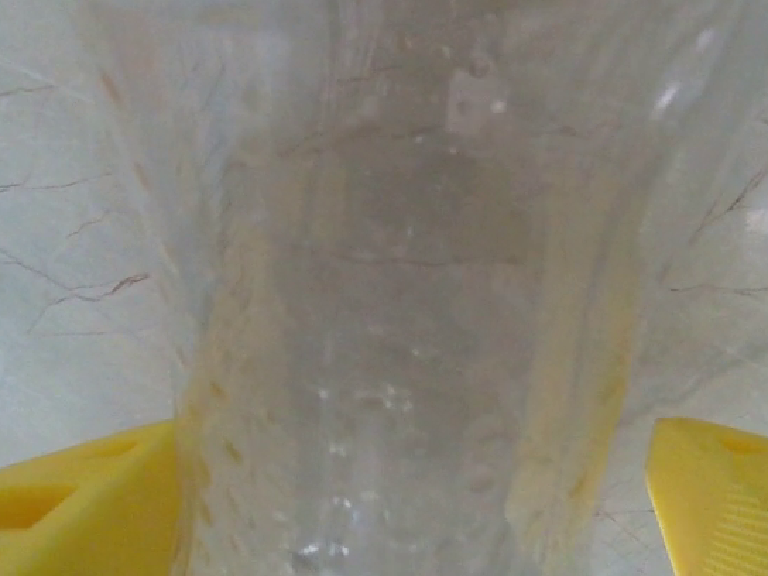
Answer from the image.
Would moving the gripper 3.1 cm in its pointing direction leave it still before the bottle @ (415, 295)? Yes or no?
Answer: No.
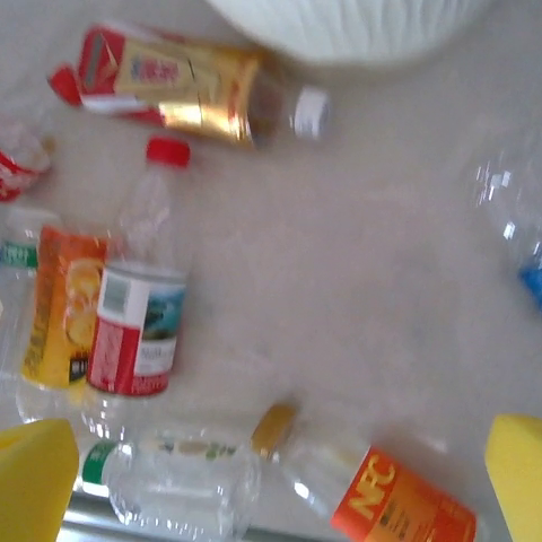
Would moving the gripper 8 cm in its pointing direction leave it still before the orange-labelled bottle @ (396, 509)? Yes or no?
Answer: Yes.
